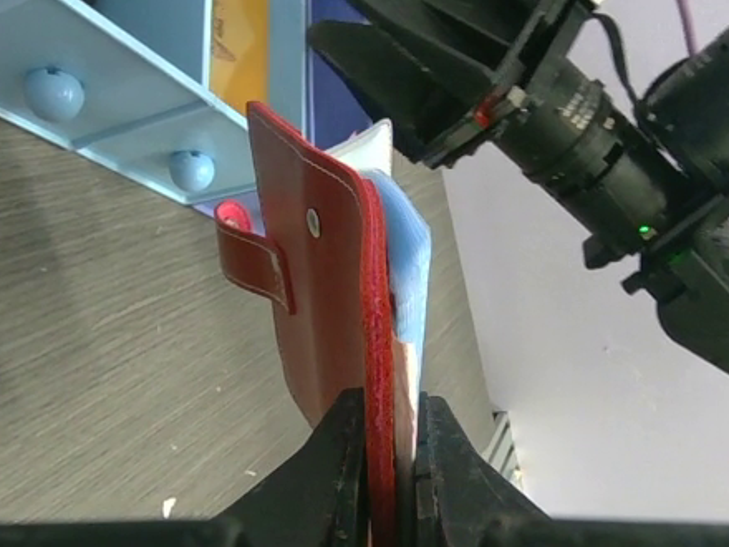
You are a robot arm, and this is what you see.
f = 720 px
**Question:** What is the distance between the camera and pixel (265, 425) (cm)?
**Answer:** Its depth is about 40 cm.

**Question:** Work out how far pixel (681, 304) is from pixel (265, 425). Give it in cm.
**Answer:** Straight line: 24 cm.

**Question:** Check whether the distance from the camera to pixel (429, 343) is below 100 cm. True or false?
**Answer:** true

